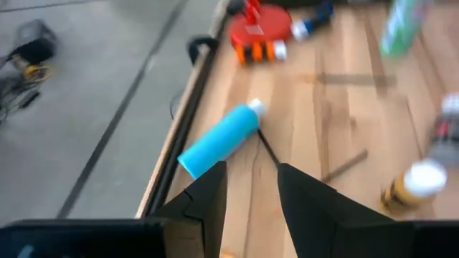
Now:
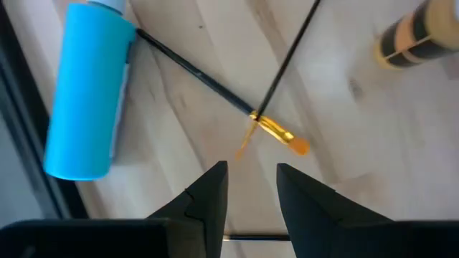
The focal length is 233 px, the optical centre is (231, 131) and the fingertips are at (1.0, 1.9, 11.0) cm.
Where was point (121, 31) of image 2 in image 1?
[253, 124]
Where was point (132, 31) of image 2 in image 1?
[256, 127]
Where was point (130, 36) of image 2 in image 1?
[253, 128]
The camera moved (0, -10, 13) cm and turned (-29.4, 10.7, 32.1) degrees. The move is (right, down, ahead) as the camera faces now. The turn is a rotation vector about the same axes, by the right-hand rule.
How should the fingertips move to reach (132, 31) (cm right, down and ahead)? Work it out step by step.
Match in image 1: (256, 127)
Lens distortion: small, but the parallax is too slight for a reliable depth
Depth: about 19.3 cm
Right of the camera = (x - centre x) * depth / focal length = (132 - 231) * 19.3 / 233 = -8.2 cm
Down from the camera = (y - centre y) * depth / focal length = (31 - 131) * 19.3 / 233 = -8.3 cm
Offset = (right, down, depth) - fingertips = (-8.2, -8.3, 19.3) - (1.0, 1.9, 11.0) = (-9.2, -10.2, 8.3) cm
Is that point where the fingertips would close? no
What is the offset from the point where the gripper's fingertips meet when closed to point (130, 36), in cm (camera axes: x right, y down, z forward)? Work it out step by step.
Match in image 1: (253, 128)
Lens distortion: small, but the parallax is too slight for a reliable depth
Depth: about 19.1 cm
Right of the camera = (x - centre x) * depth / focal length = (130 - 231) * 19.1 / 233 = -8.3 cm
Down from the camera = (y - centre y) * depth / focal length = (36 - 131) * 19.1 / 233 = -7.8 cm
Offset = (right, down, depth) - fingertips = (-8.3, -7.8, 19.1) - (1.0, 1.9, 11.0) = (-9.3, -9.7, 8.1) cm
Is that point where the fingertips would close? no
